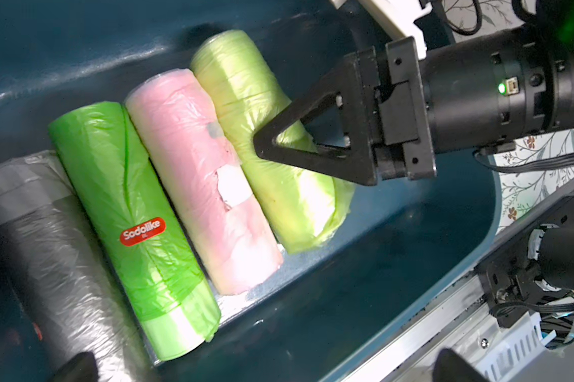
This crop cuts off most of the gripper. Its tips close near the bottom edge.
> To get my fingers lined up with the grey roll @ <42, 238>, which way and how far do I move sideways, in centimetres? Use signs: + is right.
-11.3
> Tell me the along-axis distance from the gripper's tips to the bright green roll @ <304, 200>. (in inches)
4.8
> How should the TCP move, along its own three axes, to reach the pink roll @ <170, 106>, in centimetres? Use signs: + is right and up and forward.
[-5.3, 3.3, 13.0]
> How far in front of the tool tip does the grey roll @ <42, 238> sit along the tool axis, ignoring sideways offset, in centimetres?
8.0
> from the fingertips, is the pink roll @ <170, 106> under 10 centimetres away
no
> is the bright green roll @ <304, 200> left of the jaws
no
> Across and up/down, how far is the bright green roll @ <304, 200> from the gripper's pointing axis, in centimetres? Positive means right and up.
[2.7, -2.2]
